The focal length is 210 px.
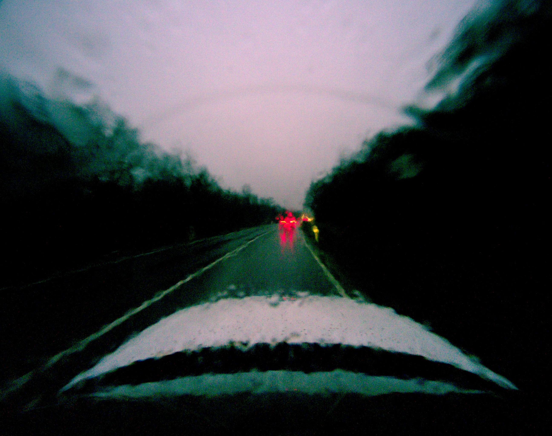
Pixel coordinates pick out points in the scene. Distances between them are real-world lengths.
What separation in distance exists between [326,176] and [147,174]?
2512 cm

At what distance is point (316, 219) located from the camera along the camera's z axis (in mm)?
14625

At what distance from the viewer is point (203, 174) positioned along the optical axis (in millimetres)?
32778

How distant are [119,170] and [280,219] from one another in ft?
62.6

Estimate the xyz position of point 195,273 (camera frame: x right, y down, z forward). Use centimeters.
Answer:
(-238, 157, 583)

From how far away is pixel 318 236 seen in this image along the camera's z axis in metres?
14.8

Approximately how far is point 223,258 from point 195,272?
2221 mm

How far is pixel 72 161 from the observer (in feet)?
39.6

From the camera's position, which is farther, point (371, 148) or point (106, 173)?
point (106, 173)

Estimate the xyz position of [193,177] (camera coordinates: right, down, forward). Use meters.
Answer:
(-13.44, -6.08, 32.31)

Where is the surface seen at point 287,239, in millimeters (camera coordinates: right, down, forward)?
(1125, 3215, 29827)

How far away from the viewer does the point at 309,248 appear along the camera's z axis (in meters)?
10.6

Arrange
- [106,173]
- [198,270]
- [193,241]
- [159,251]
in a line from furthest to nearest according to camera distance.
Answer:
[106,173] → [193,241] → [159,251] → [198,270]

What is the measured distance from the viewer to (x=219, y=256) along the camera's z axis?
788 centimetres

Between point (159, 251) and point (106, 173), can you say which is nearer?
point (159, 251)

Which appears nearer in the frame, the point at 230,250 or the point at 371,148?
the point at 371,148

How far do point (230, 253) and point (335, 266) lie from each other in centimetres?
465

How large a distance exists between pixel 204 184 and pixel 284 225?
552 inches

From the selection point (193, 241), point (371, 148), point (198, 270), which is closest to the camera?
point (371, 148)

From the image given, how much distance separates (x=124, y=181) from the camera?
24.6 metres

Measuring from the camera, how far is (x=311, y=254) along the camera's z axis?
8.85 metres

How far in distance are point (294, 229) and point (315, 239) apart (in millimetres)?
15431

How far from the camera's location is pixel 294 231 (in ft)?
98.4
